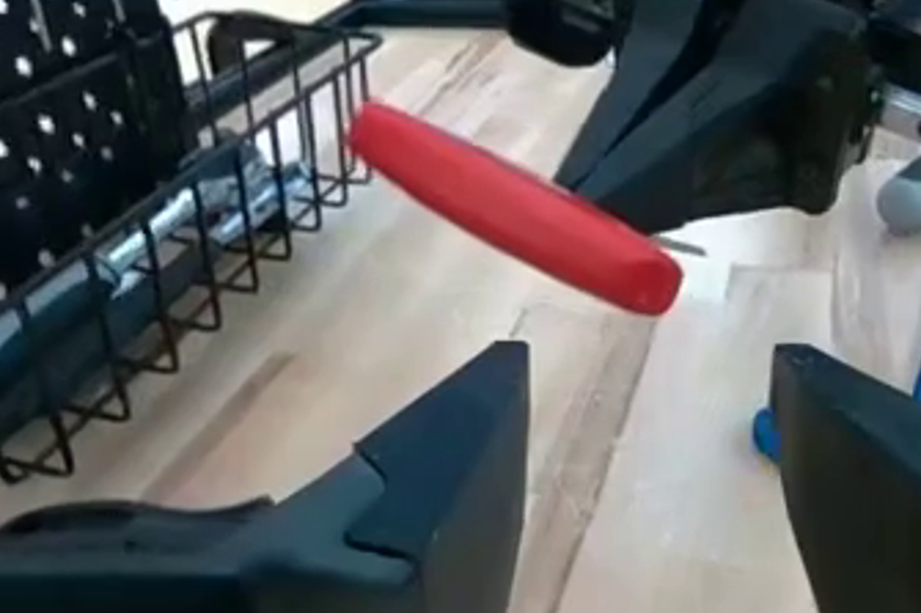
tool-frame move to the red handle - 0.02m left / 0.01m up / 0.05m forward
